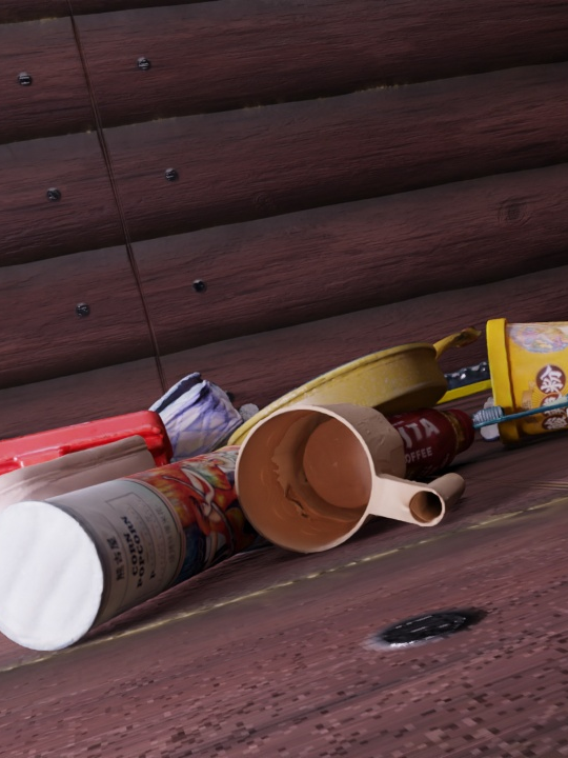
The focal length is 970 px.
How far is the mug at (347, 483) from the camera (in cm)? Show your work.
Edges: (251, 525), (463, 478)
Actual size ≈ 13.3 cm
Apparent size = sqrt((463 - 251)^2 + (525 - 478)^2) = 217 px
Depth = focal length * actual size / apparent size = 970 * 13.3 / 217 = 59.5 cm
